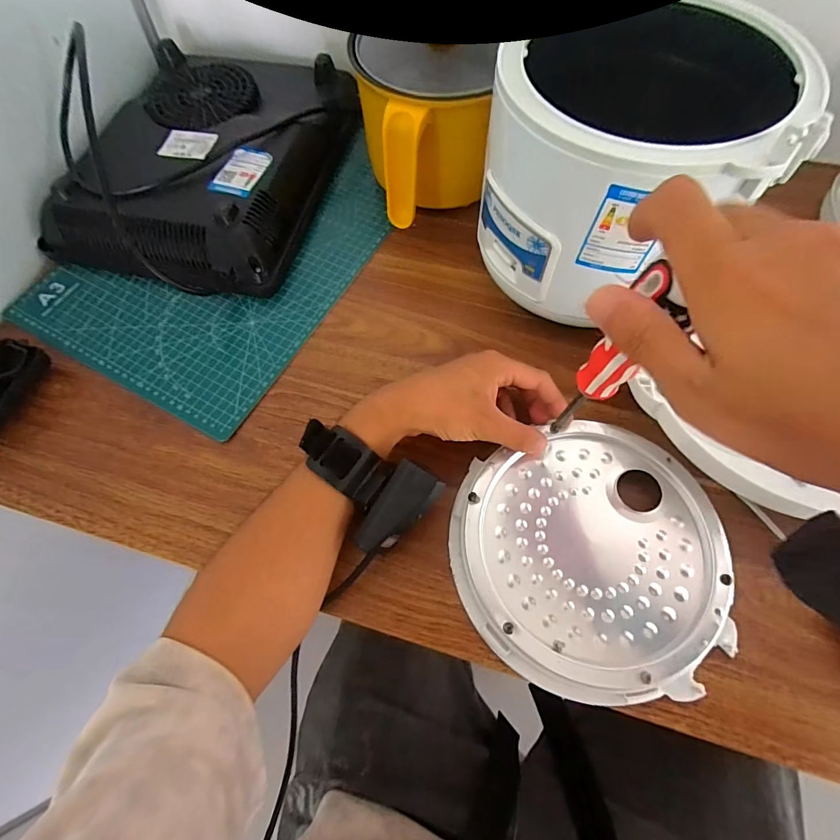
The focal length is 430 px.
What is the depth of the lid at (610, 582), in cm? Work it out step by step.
Endpoints: (448, 557), (732, 557)
True size: about 20.8 cm
Size in pixels = 732 - 448 = 284 px
Distance = focal length * true size / size in pixels = 430 * 20.8 / 284 = 31.5 cm
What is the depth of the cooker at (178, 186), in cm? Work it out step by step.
Endpoints: (54, 182), (331, 182)
True size: about 30.8 cm
Size in pixels = 331 - 54 = 277 px
Distance = focal length * true size / size in pixels = 430 * 30.8 / 277 = 47.8 cm
